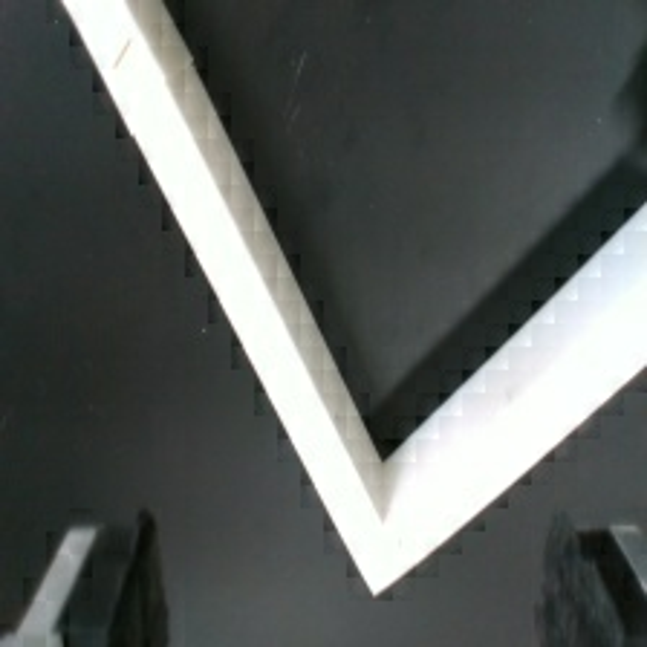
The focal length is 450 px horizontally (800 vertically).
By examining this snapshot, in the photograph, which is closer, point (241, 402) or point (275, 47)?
point (275, 47)

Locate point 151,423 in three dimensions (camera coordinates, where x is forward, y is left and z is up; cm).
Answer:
(25.7, 9.9, -3.3)

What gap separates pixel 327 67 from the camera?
20.4 centimetres

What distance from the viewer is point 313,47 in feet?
0.66

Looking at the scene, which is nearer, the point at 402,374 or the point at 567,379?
the point at 567,379

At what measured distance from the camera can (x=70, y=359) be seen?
25.1 centimetres

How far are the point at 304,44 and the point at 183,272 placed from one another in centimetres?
9.0

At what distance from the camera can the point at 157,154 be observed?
0.19 meters

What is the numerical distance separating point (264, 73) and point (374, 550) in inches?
5.53

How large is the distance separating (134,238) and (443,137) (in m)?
0.15

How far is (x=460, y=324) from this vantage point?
0.741 ft

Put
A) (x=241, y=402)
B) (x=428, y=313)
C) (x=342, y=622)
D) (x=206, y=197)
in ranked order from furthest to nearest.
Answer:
(x=342, y=622), (x=241, y=402), (x=428, y=313), (x=206, y=197)

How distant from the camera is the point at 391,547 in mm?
229

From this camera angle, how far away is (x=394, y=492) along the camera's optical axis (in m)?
0.23

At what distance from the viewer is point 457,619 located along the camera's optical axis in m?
0.27

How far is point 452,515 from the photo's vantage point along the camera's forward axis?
0.22 m

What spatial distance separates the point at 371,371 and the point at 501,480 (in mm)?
68

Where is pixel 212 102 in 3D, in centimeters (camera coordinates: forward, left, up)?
(21.1, 5.3, 5.6)

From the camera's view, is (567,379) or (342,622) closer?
(567,379)

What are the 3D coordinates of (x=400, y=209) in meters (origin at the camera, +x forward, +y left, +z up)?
(0.215, -0.034, 0.029)

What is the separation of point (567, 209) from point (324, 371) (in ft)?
0.39

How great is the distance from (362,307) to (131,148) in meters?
0.12

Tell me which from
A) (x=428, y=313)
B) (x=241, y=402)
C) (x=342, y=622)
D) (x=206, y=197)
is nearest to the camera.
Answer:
(x=206, y=197)
